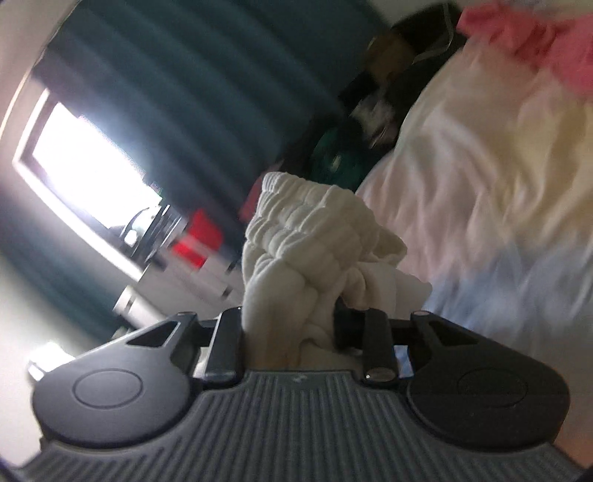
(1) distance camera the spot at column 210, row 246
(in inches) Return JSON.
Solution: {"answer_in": 50.2}
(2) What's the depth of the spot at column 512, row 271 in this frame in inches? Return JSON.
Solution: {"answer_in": 10.4}
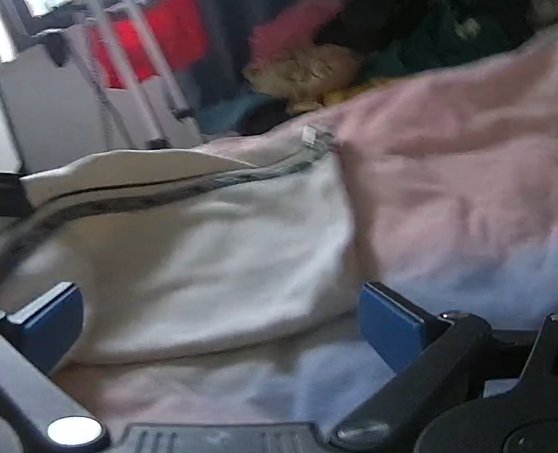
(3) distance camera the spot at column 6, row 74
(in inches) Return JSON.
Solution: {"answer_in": 60.8}
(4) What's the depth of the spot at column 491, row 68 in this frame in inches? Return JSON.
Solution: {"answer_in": 17.2}
